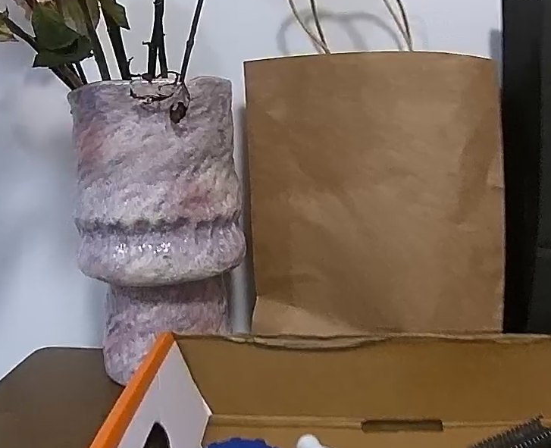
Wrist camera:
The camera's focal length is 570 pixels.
1. Please compare the point at <206, 36> and the point at <469, 405> and say which is nearer to the camera.
The point at <469, 405>.
2. Which object, the point at <481, 415> or the point at <324, 220>, has more distance to the camera?
The point at <324, 220>.
3. Estimate depth: the point at <109, 226>.
384 mm.
4. Which one is more distant from the lens: the point at <167, 396> or the point at <371, 320>?
The point at <371, 320>.
5. The point at <324, 220> and the point at <481, 415>: distance?
188 mm.
